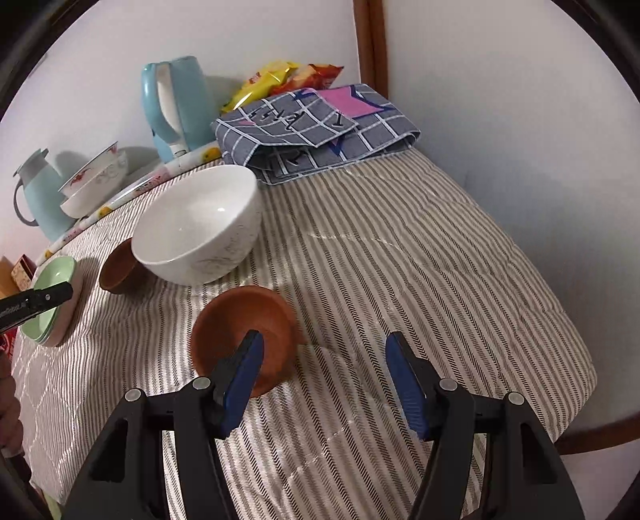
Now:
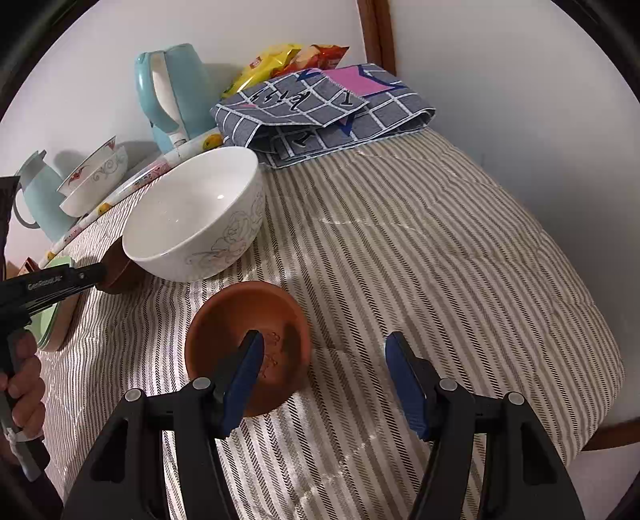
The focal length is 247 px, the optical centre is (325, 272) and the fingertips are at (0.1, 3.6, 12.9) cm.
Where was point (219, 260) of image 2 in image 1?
[219, 267]
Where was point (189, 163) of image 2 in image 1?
[191, 176]
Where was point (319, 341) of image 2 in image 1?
[306, 338]
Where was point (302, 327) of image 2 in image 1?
[291, 327]
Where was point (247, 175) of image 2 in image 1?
[247, 193]
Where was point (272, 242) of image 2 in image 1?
[266, 252]
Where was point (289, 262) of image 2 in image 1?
[280, 271]
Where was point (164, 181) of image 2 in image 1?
[169, 192]
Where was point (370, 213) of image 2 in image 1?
[353, 229]
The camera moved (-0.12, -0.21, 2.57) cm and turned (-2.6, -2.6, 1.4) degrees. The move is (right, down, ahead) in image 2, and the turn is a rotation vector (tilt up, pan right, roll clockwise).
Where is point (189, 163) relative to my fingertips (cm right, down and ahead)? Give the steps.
In image 1: (191, 176)
Lens distortion: too large to triangulate
Depth ≈ 18.6 cm
Right of the camera ≈ -12.5 cm
Down from the camera ≈ -10.1 cm
From the fingertips = (right, down, depth) − fingertips = (-12.5, -10.1, 18.6) − (0.1, 3.6, 12.9) = (-12.6, -13.7, 5.7) cm
Between the fingers? no
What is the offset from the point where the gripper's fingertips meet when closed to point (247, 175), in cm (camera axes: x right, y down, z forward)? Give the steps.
In image 1: (247, 193)
Lens distortion: small
Without the rotation = (247, 193) rotated by (2.6, 2.6, -1.4) degrees = (256, 183)
Parallax in x = 256 − 247 = 9 px, too small to triangulate
Depth ≈ 16.9 cm
Right of the camera ≈ -5.9 cm
Down from the camera ≈ -7.3 cm
From the fingertips = (right, down, depth) − fingertips = (-5.9, -7.3, 16.9) − (0.1, 3.6, 12.9) = (-6.0, -10.9, 4.0) cm
Between the fingers? no
